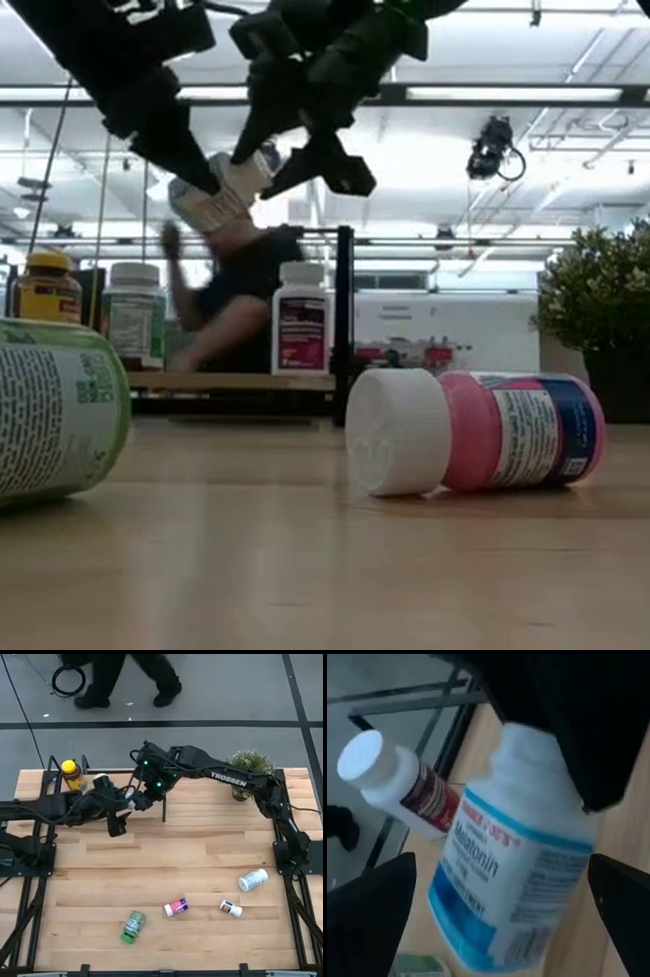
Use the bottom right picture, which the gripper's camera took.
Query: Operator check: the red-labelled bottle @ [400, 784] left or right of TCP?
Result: left
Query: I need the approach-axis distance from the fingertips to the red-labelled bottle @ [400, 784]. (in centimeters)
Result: about 15.3 cm
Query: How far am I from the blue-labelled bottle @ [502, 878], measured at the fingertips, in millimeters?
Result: about 23 mm
